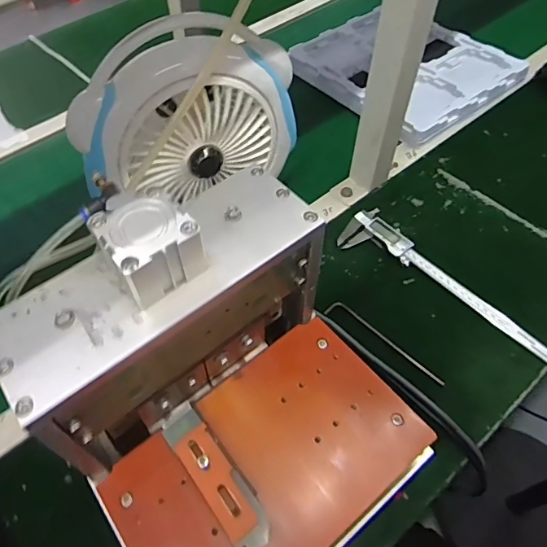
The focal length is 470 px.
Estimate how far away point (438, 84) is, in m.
0.815
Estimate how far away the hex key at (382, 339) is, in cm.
52.7
